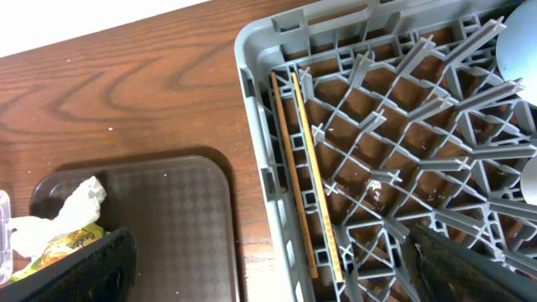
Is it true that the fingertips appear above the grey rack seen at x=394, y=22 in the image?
no
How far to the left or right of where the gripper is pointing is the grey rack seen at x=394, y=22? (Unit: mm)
132 right
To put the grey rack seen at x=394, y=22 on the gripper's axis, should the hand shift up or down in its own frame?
up
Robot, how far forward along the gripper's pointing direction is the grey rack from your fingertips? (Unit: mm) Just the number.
238
